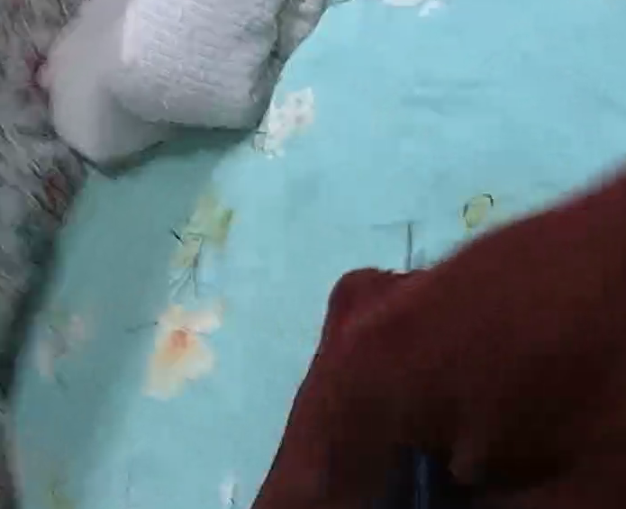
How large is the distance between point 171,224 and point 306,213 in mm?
155

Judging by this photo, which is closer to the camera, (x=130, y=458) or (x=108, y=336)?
(x=130, y=458)

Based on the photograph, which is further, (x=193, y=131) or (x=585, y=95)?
(x=193, y=131)

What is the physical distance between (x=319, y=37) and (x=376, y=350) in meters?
0.186

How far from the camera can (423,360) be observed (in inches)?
4.53

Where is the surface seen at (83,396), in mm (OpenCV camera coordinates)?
(-170, 96, 370)

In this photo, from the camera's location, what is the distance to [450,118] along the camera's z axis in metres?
0.173

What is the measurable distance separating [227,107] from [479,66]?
16.5 centimetres

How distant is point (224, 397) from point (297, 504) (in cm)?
10.0

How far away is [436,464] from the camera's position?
0.106 m

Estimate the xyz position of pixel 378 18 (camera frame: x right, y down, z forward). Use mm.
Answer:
(25, -104, 228)

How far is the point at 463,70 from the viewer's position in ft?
0.584

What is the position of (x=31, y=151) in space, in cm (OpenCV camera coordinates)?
(-25.5, -9.7, 44.9)

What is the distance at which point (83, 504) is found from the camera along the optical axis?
1.009ft

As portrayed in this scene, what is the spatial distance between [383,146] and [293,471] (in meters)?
0.115

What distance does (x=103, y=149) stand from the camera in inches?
17.59

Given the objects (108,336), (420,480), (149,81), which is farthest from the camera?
(108,336)

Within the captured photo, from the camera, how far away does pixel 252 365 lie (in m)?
0.211

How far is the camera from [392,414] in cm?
11.7

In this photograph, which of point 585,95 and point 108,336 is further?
point 108,336

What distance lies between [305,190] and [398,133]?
0.148 ft

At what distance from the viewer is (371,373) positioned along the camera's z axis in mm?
123

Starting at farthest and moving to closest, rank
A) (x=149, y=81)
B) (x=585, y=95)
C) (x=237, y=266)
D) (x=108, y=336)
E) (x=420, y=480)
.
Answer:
1. (x=108, y=336)
2. (x=149, y=81)
3. (x=237, y=266)
4. (x=585, y=95)
5. (x=420, y=480)
